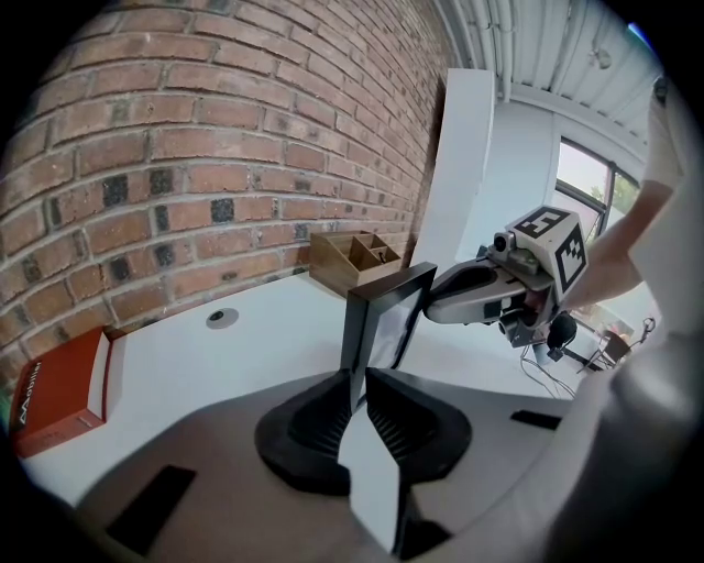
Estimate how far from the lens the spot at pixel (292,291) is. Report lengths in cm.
The camera is 35.2 cm from the spot at pixel (292,291).
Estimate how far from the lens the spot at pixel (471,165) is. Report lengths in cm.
The camera is 62.6 cm from the spot at pixel (471,165).
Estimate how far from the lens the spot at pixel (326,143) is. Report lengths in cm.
The camera is 32.8 cm from the spot at pixel (326,143).
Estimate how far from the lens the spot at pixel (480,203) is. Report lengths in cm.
The camera is 145.2 cm from the spot at pixel (480,203).
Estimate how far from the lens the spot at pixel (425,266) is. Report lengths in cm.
The camera is 14.8 cm from the spot at pixel (425,266).
